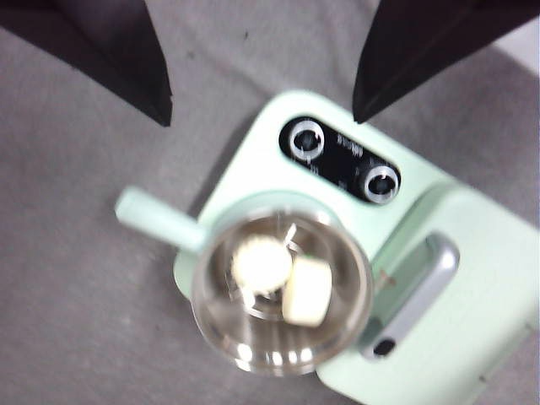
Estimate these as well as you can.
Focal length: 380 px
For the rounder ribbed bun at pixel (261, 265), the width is 2.1 in.
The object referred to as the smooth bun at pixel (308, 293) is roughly 2.4 in long.
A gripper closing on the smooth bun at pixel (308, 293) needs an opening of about 1.6 in.
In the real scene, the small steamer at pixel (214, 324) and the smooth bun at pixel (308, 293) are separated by 3.4 in, point to point.
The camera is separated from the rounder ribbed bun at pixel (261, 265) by 13.1 in.
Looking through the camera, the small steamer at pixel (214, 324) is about 12.4 in away.
